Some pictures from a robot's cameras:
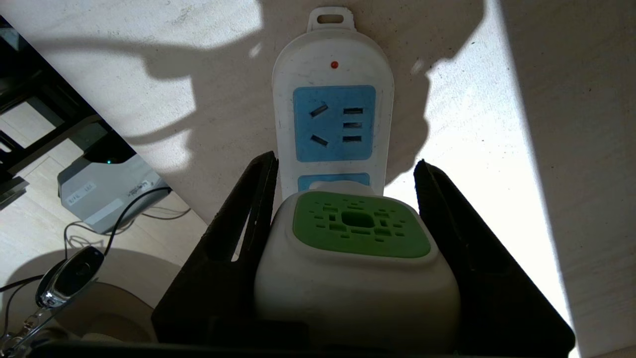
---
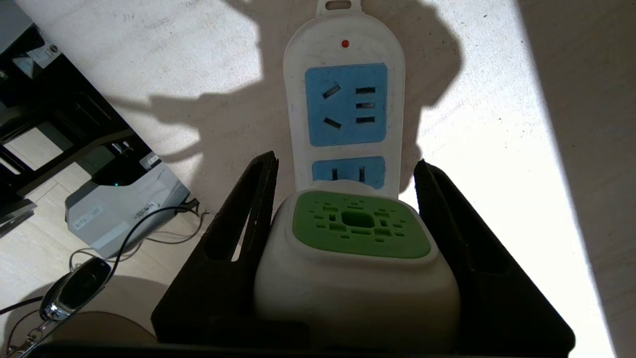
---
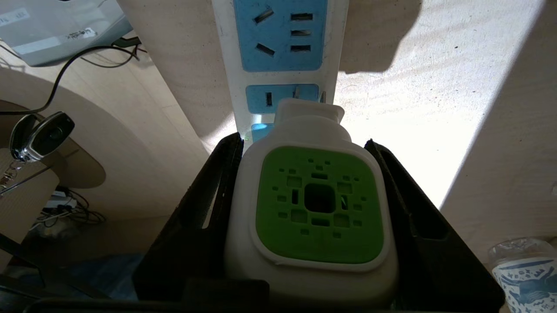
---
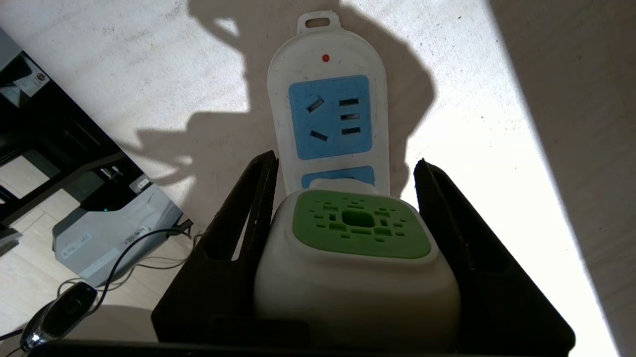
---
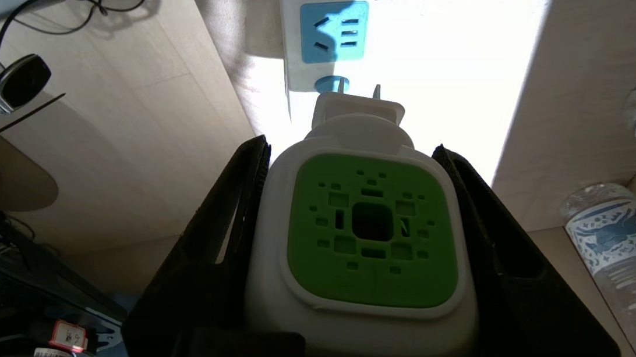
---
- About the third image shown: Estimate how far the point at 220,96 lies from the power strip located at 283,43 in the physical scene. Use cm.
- 7.5 cm
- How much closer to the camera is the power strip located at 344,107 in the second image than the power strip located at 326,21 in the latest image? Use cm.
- 7.2 cm
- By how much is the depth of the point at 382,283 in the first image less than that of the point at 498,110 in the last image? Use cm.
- 23.7 cm
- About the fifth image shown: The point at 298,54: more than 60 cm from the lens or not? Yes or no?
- no
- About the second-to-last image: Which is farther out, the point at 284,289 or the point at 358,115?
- the point at 358,115
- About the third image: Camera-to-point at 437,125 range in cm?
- 20.3 cm
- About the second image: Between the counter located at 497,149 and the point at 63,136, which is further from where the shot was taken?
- the point at 63,136
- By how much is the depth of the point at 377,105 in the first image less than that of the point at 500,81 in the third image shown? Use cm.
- 3.5 cm
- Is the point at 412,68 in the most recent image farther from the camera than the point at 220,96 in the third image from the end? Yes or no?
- yes
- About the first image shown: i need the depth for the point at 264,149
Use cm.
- 19.0 cm
